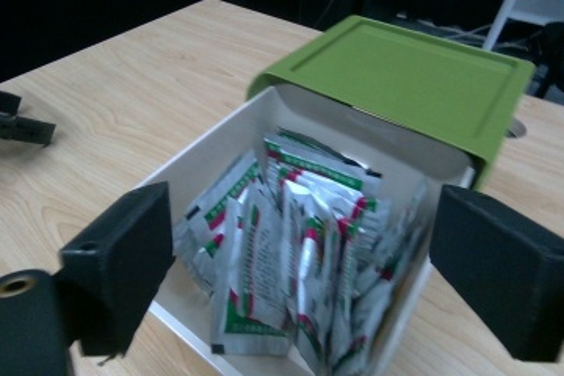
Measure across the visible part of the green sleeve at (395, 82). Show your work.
Physical size ≈ 13.6 cm
Edges: (303, 46), (507, 127)
Size in the image = √((507 - 303)² + (127 - 46)²) = 219 px
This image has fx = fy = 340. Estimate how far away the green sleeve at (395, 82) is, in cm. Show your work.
Distance from the camera = focal length × physical size / size in the image = 340 × 13.6 / 219 = 21.1 cm
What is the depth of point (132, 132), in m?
0.374
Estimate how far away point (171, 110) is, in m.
0.400
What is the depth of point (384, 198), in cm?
21.6
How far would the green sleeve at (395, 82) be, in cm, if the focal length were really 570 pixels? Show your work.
Distance from the camera = focal length × physical size / size in the image = 570 × 13.6 / 219 = 35.4 cm
